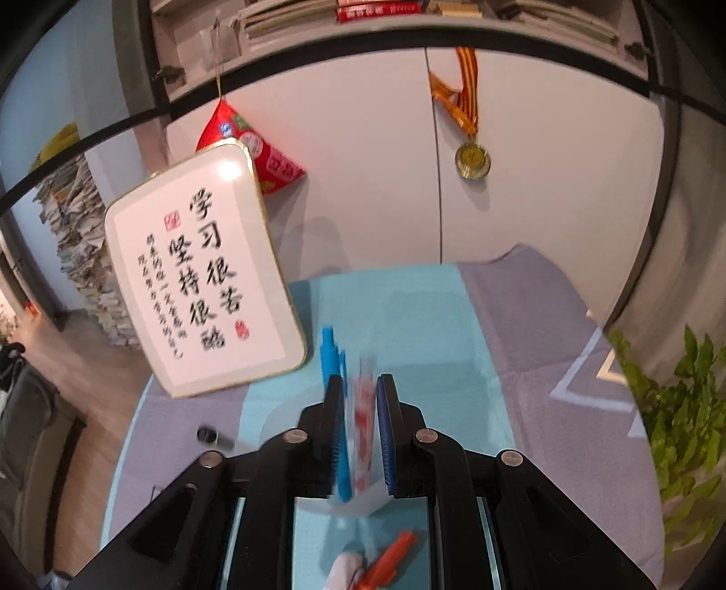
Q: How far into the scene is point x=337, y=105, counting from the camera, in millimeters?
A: around 363 mm
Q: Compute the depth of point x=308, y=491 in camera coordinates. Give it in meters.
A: around 0.066 m
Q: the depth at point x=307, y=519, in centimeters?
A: around 17.3 cm
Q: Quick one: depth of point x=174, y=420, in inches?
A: around 9.9 in
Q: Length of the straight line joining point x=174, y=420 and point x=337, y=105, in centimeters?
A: around 50.2 cm
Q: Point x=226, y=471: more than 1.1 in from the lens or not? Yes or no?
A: yes
